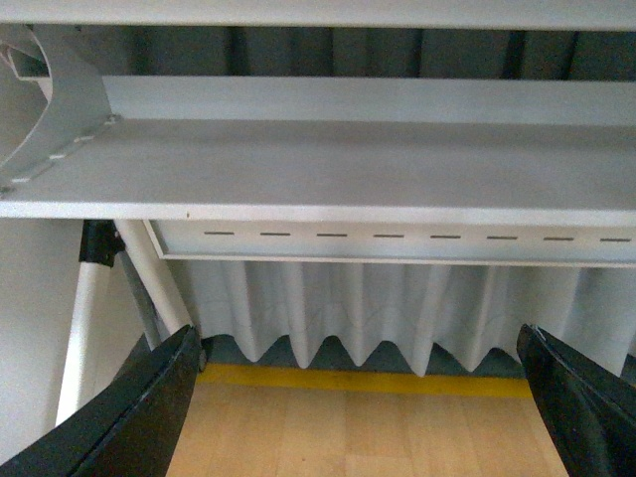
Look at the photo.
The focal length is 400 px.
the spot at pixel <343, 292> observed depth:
744 mm
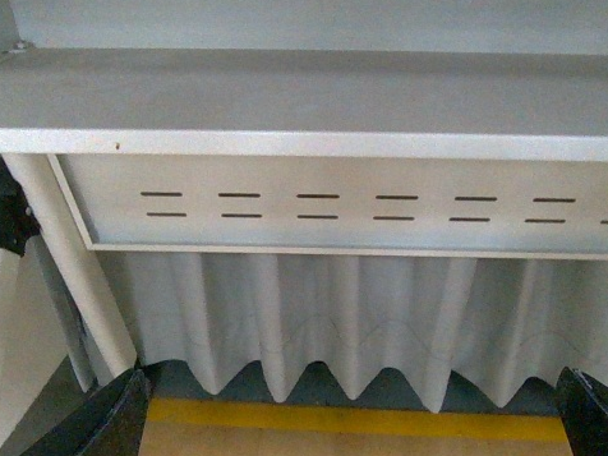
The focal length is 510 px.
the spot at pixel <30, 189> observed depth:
527 mm
